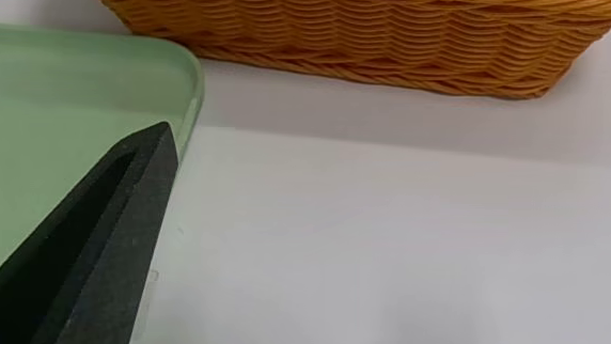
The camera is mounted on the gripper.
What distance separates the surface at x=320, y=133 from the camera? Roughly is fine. 35 cm
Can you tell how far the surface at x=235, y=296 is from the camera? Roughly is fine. 28 cm
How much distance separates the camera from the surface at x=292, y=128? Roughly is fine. 35 cm
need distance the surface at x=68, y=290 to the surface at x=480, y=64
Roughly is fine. 27 cm
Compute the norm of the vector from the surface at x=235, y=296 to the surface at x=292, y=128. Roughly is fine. 10 cm
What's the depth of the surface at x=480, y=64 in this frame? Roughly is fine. 33 cm
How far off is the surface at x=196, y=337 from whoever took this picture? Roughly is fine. 27 cm
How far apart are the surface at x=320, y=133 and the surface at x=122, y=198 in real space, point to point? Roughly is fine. 24 cm
